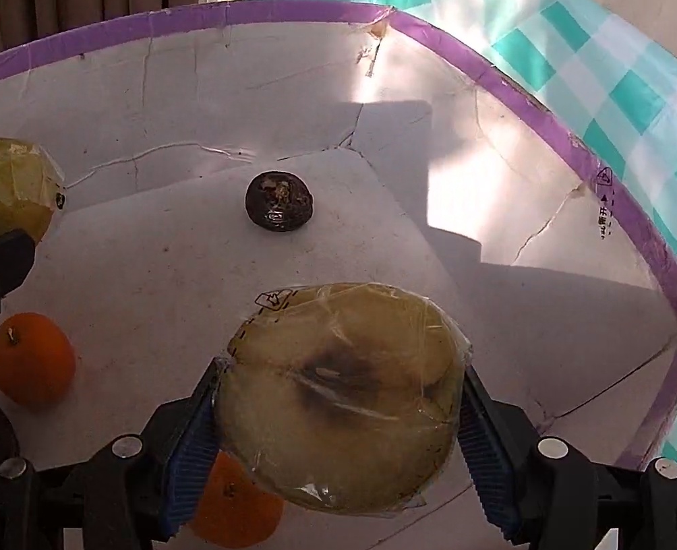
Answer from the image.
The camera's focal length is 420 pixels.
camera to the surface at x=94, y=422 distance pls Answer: The surface at x=94, y=422 lies at roughly 163 millimetres from the camera.
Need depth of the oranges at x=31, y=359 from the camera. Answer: The oranges at x=31, y=359 have a depth from the camera of 143 millimetres.
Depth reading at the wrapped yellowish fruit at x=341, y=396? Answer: The distance between the lens and the wrapped yellowish fruit at x=341, y=396 is 94 millimetres.
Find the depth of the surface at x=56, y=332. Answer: The image puts the surface at x=56, y=332 at a depth of 160 millimetres.
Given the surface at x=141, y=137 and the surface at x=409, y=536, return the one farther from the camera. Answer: Between the surface at x=141, y=137 and the surface at x=409, y=536, the greater distance from the camera belongs to the surface at x=141, y=137.
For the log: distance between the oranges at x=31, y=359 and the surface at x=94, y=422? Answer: The direct distance between the oranges at x=31, y=359 and the surface at x=94, y=422 works out to 42 millimetres.
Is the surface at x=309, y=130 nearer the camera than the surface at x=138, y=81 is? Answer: no
